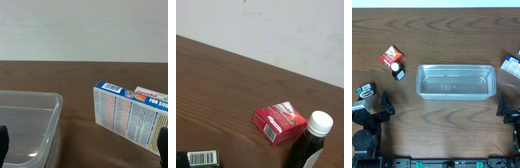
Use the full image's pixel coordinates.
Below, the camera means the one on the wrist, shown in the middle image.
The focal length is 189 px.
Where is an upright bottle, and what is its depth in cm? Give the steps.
Pixel: (308, 148)
Endpoints: (296, 139), (320, 153)
Span in the image = sqrt((320 - 296)^2 + (153 - 139)^2) = 28 px
Real span ≈ 3.9 cm
Depth = focal length * real span / span in the image = 189 * 3.9 / 28 = 26.3 cm
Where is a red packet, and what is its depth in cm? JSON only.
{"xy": [279, 122], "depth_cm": 33.3}
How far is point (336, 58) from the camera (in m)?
0.59
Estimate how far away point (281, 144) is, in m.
0.34
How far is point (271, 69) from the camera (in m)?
0.61
